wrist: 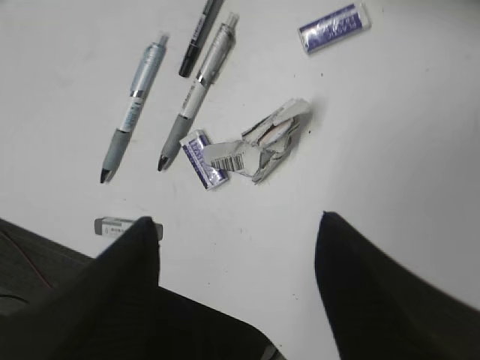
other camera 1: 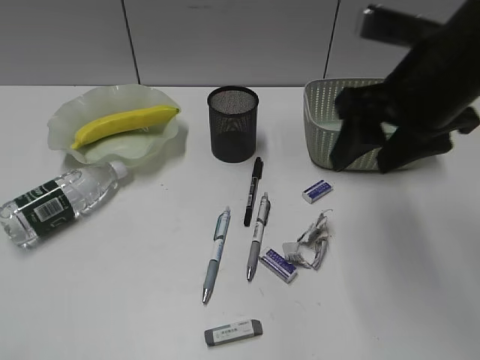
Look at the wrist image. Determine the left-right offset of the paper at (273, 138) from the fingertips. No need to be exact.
3 cm to the right

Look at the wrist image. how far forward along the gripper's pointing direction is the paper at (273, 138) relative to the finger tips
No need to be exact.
approximately 16 cm

